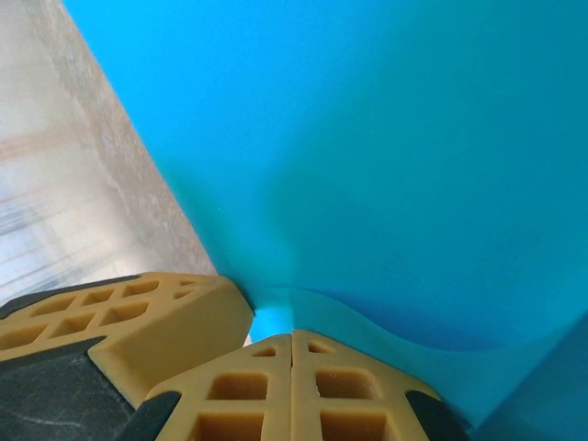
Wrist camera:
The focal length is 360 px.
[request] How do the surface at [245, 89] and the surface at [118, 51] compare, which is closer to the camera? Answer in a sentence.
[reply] It looks like the surface at [245, 89] is nearer.
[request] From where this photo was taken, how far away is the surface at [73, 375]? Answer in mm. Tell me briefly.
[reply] Looks like 72 millimetres.
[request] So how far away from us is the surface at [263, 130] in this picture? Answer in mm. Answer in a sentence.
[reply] It's about 69 millimetres away.
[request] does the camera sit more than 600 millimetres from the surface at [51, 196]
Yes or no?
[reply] No
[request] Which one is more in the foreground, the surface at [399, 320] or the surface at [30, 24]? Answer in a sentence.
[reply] Pretty sure it's the surface at [399, 320].
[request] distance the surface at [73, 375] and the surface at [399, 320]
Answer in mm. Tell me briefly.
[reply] Roughly 65 millimetres in a straight line.
